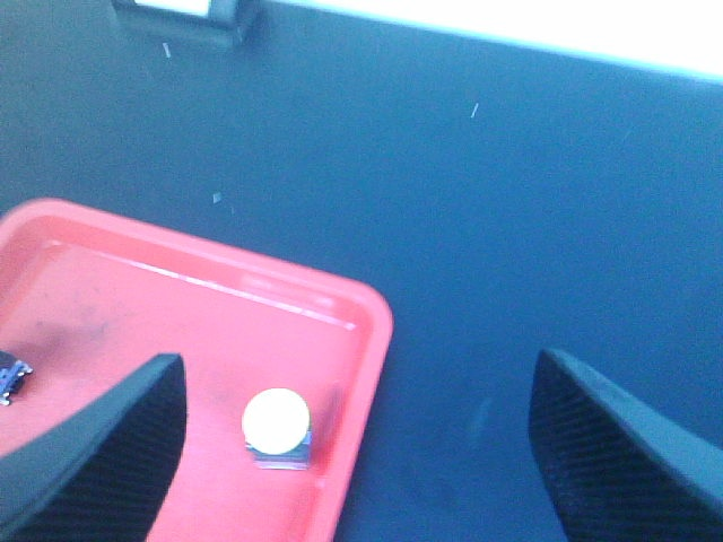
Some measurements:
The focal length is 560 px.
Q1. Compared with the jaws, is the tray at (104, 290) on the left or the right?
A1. Left.

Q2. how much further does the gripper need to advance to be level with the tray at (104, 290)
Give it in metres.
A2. 0.333 metres.

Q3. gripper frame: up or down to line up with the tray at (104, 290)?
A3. Down.

